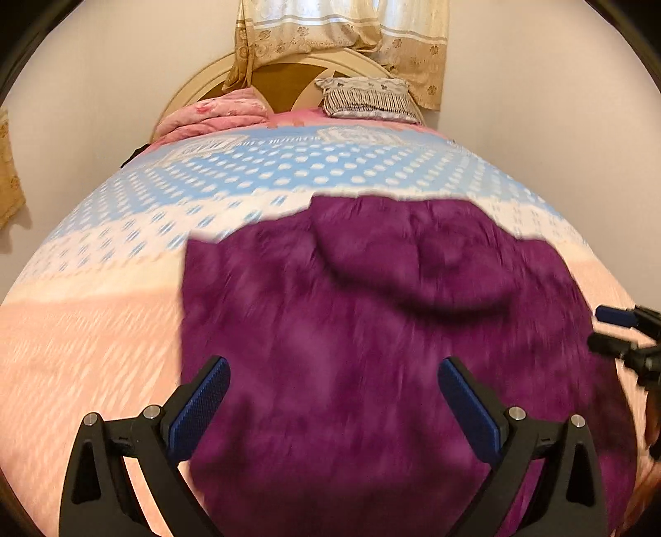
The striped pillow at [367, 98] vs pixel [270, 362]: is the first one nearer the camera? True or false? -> False.
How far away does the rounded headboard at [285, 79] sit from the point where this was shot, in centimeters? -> Around 119.1 centimeters.
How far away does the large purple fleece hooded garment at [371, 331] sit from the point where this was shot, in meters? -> Around 0.195 meters.
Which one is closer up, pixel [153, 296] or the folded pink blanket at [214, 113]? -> Pixel [153, 296].
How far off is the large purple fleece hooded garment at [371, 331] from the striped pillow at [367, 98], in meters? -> Around 1.483 meters.
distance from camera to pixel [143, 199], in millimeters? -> Around 436 millimeters.
